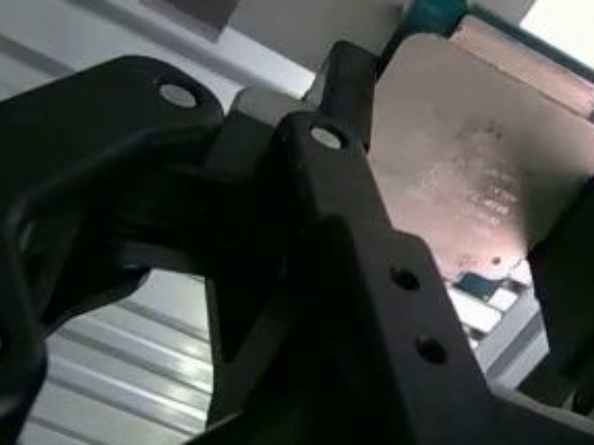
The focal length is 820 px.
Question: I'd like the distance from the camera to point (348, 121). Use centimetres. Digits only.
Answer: 11.9

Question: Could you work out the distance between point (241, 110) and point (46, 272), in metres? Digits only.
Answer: 0.039

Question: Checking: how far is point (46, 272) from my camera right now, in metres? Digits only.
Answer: 0.093

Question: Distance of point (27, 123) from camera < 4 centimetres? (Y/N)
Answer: N.

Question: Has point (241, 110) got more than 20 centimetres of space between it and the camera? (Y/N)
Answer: N.

